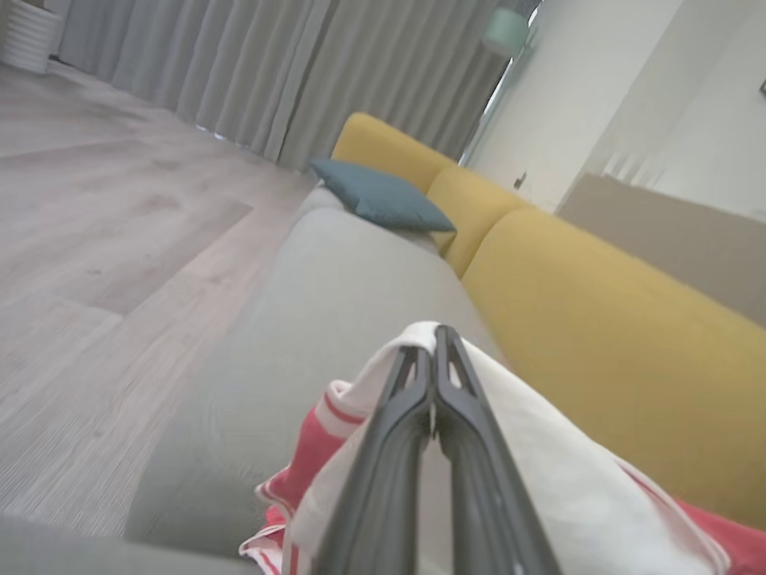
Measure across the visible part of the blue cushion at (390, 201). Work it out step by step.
Actual size ≈ 58.4 cm
Edge pixels: (316, 174), (453, 224)
Size in the image = √((453 − 316)² + (224 − 174)²) = 146 px
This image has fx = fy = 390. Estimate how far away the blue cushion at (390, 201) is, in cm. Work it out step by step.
Distance from the camera = focal length × actual size ÷ size in the image = 390 × 58.4 ÷ 146 = 156.0 cm
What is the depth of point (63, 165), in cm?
139.5
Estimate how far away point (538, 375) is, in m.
0.85
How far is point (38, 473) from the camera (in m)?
0.56
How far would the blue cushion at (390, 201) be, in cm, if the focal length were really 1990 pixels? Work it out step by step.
Distance from the camera = focal length × actual size ÷ size in the image = 1990 × 58.4 ÷ 146 = 796.0 cm
